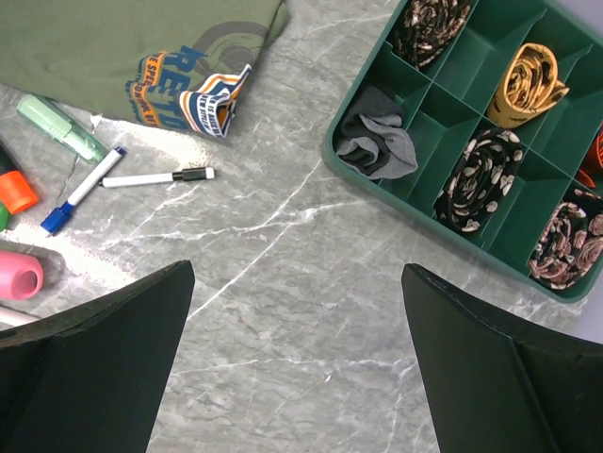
Q: Would the gripper have to move left or right to meet the chunky orange highlighter @ [17, 195]? Tell me briefly.
A: Easy: left.
Q: Along the tool's pointing axis, how far past the tip is the chunky orange highlighter @ [17, 195]? Roughly is fine. Tell me briefly.
A: Roughly 156 mm ahead of the tips.
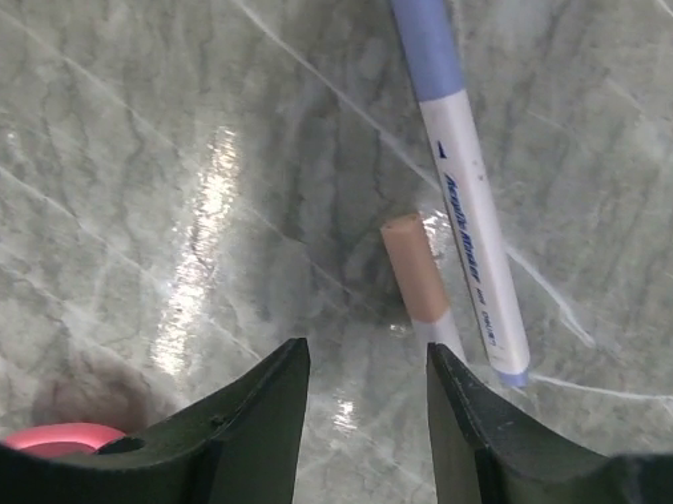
Q: Would the gripper have to move left or right to meet the blue cap @ [418, 1]? Tell me briefly.
A: Easy: right.
Q: Along the tool's pointing axis, how far past the tip is the blue cap @ [418, 1]? Roughly is fine. Tell me briefly.
A: Roughly 52 mm ahead of the tips.
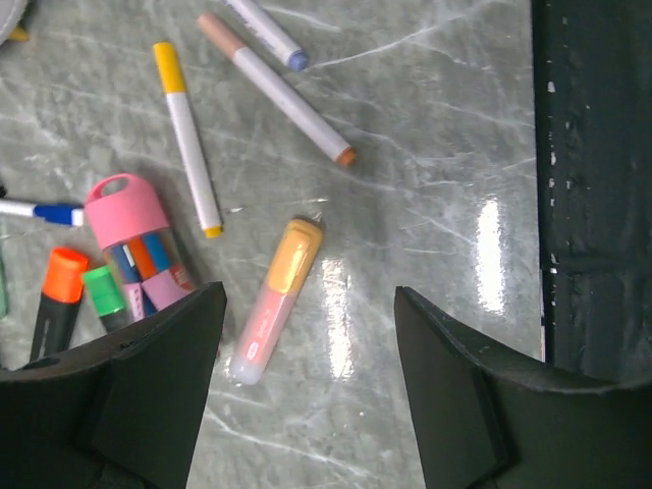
Q: Would the gripper have to move left or right to meet the green highlighter @ [107, 300]? Tell me briefly.
A: Easy: left.
Q: Along the tool's pointing axis, how far past the tip is the green highlighter @ [107, 300]? Roughly is fine. Tell me briefly.
A: Roughly 61 mm ahead of the tips.
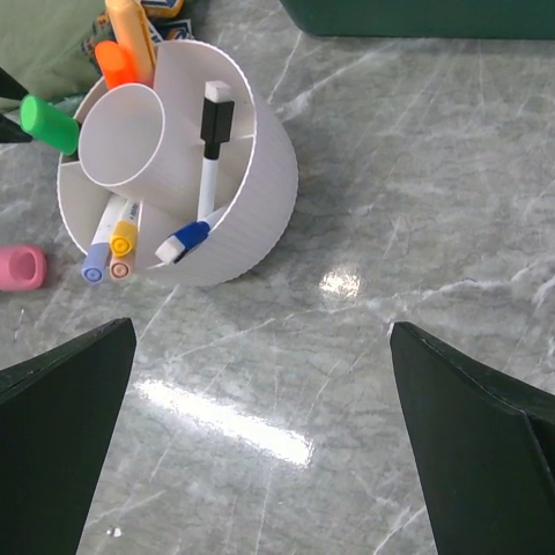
Q: Would the gripper have to move left or right to meet the pale green marker @ [44, 121]? Tell me briefly.
A: Easy: left.
Q: Along the tool's pointing axis, how far past the tip is the pale green marker @ [44, 121]? Roughly is fine. Tell me briefly.
A: Roughly 159 mm ahead of the tips.
